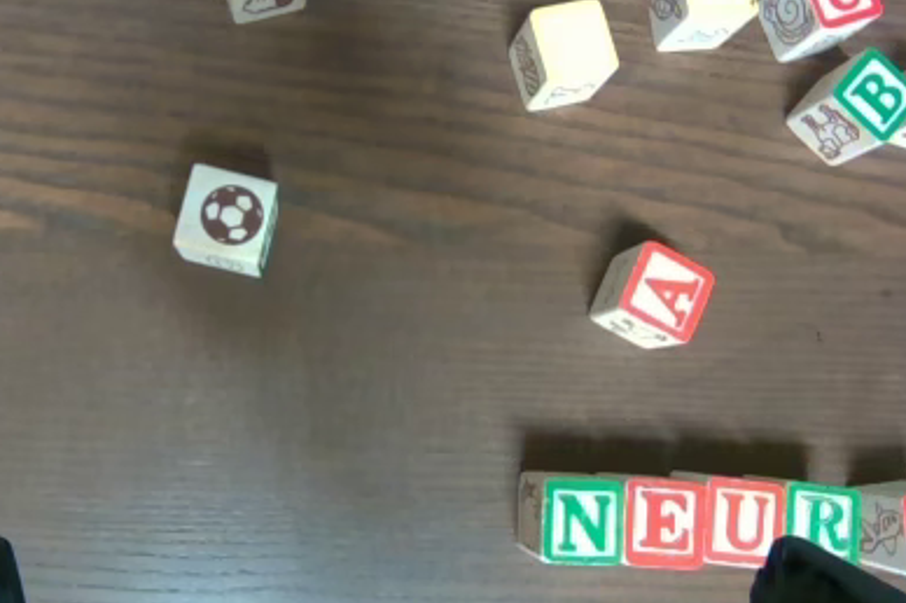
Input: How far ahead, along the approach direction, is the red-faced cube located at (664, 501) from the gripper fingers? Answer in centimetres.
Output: Estimated 14.3cm.
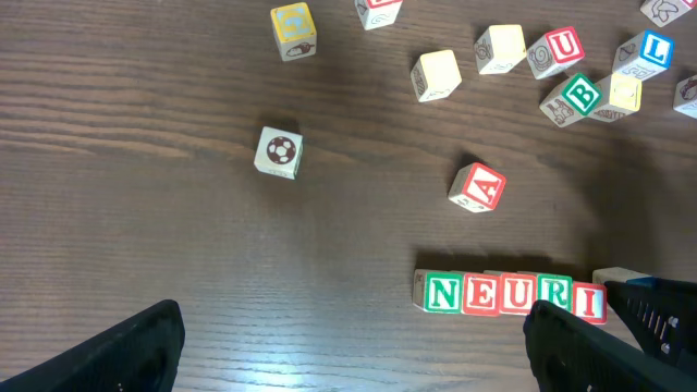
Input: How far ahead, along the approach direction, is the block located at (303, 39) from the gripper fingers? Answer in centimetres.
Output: Estimated 23.6cm.
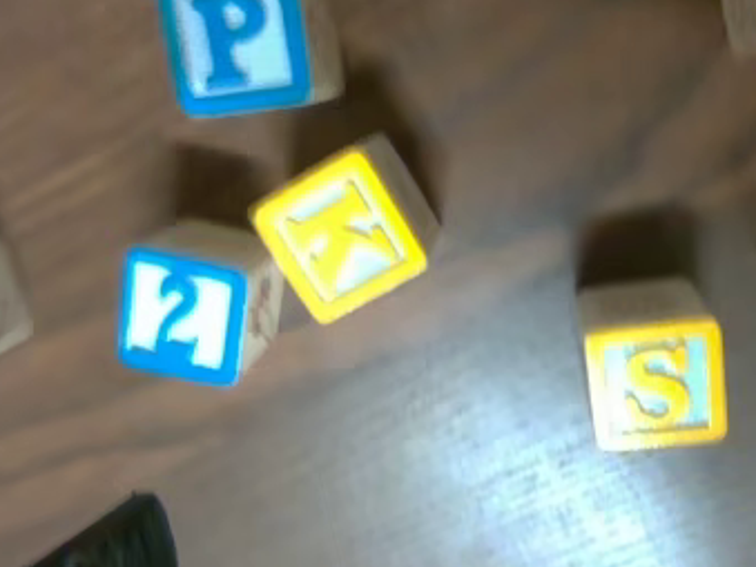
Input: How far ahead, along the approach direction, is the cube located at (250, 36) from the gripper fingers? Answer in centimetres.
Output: Estimated 8.5cm.
